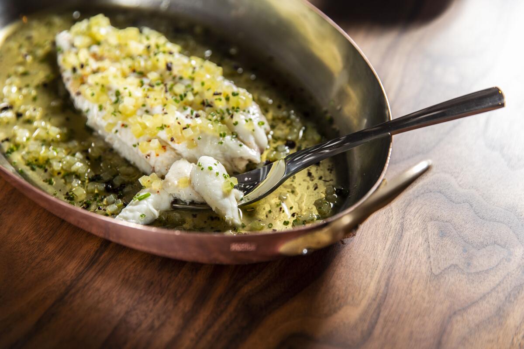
How much distance separates the camera from the pan handle near (355, 214)? I need it in centimetres. Round it.
35cm.

How far from the camera would you say point (51, 257) is? I need it in centimetres. Round it.
38cm.

Less than 17cm from the camera: is that where the spoon near (346, 142) is?
No.

Which object, point (335, 60) or point (503, 299), has more distance to the camera?
Point (335, 60).

